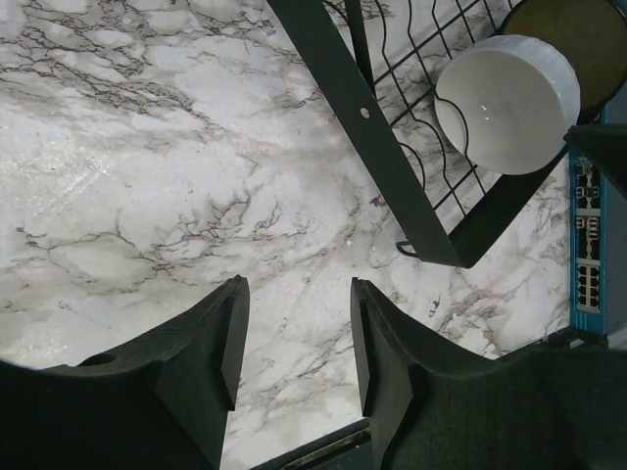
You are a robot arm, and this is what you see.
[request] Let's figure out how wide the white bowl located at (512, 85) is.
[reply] about 0.109 m
